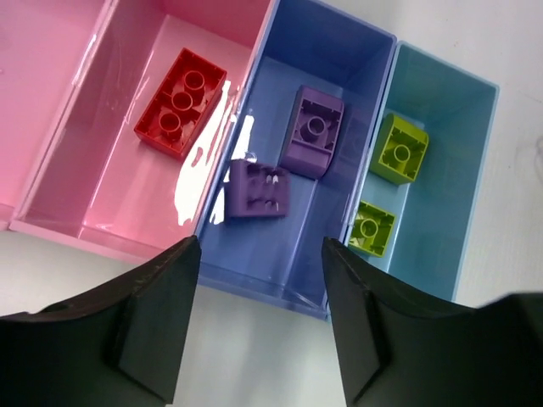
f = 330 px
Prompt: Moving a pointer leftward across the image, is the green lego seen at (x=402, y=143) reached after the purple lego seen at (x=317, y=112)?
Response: no

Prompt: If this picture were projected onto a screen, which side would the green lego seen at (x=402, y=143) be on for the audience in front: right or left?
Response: right

